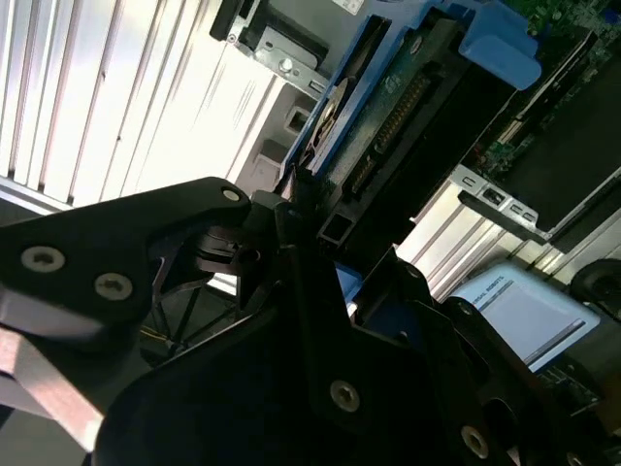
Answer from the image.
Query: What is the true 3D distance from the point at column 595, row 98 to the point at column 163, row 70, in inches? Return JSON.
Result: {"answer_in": 19}
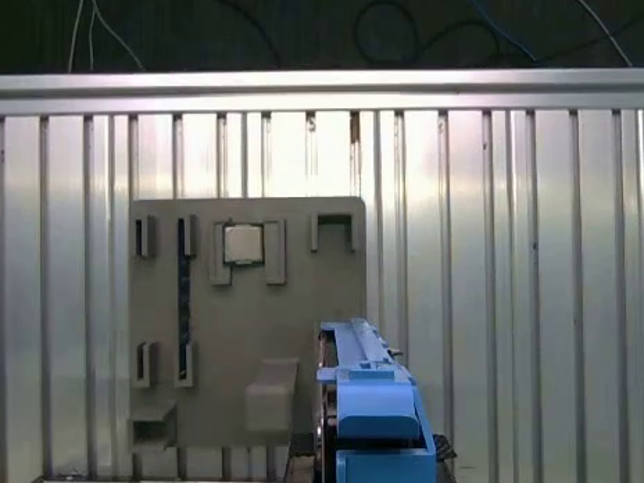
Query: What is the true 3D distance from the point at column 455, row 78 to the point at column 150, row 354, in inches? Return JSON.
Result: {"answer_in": 14}
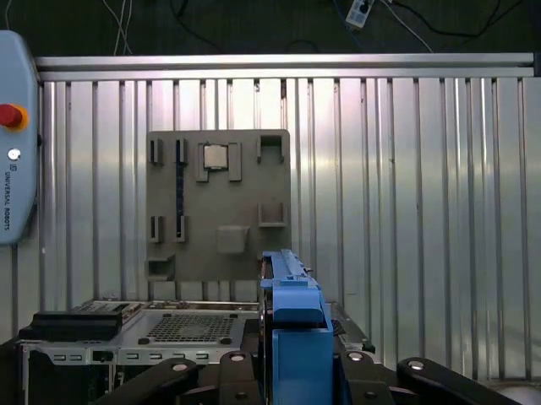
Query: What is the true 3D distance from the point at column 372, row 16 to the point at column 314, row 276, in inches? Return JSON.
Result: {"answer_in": 50}
